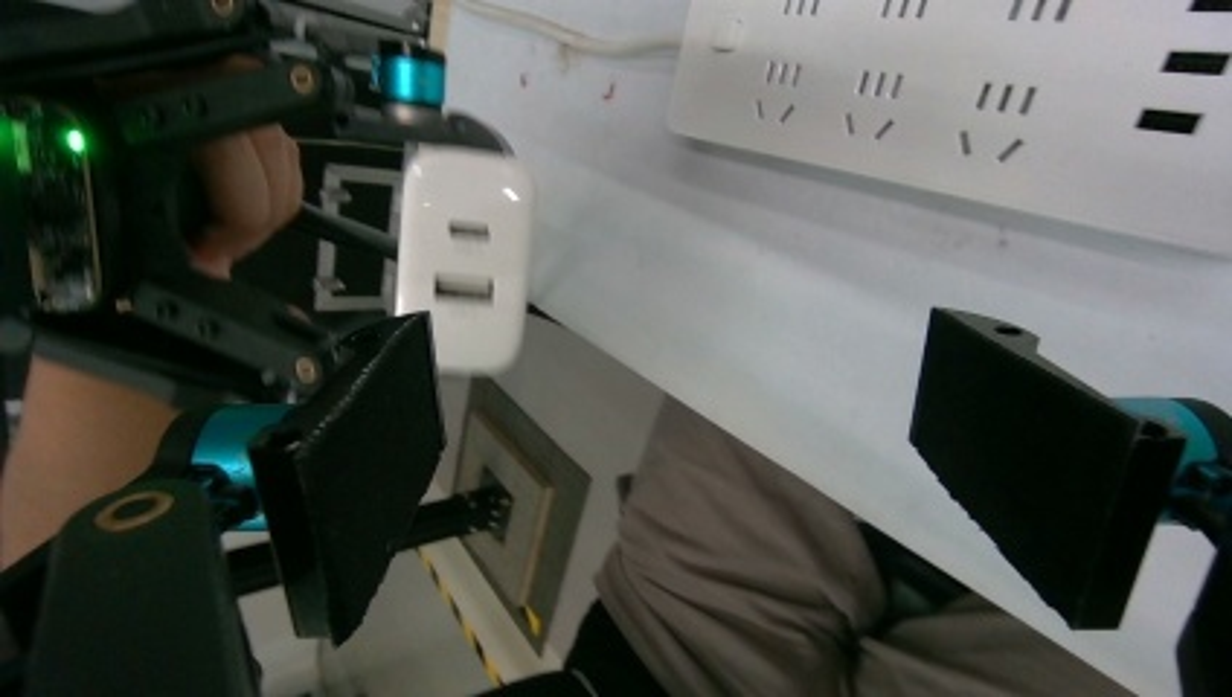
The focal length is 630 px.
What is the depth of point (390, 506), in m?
0.088
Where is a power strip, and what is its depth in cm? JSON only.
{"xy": [1041, 108], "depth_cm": 18.0}
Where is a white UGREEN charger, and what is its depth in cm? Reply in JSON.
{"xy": [469, 190], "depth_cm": 13.6}
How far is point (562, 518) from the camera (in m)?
1.566
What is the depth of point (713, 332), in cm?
31.7
